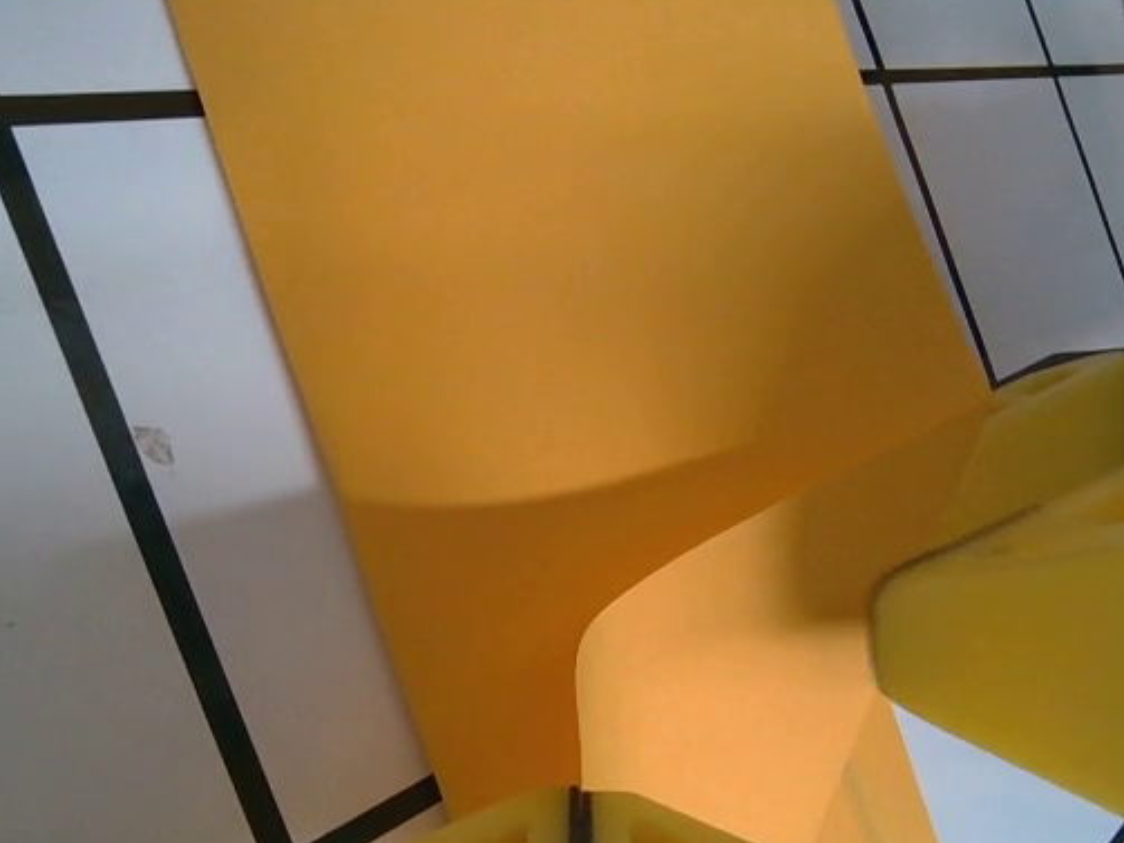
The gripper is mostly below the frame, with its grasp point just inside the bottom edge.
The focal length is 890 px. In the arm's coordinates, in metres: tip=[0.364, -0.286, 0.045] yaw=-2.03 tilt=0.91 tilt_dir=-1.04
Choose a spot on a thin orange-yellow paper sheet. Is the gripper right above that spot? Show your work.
Thin orange-yellow paper sheet: pixel (599, 278)
Where the gripper would land: (432, 813)
Error right in the image: about 0.026 m
Error up in the image: about 0.088 m
Image right, in the arm's axes = (cos(yaw), sin(yaw)) = (cos(-2.03), sin(-2.03)) = (-0.443, -0.896)
Image up, in the arm's axes = (-sin(yaw), cos(yaw)) = (0.896, -0.443)
Move = error right * image right + error up * image up = 0.026 * (-0.443, -0.896) + 0.088 * (0.896, -0.443) = (0.067, -0.062) m
Goal = tip + move = (0.364, -0.286) + (0.067, -0.062) = (0.431, -0.348) m
Length of the move = sqrt(0.067^2 + (-0.062)^2) = 0.091 m
Lined up (within 0.02 m)? 0.091 >= 0.02, so no
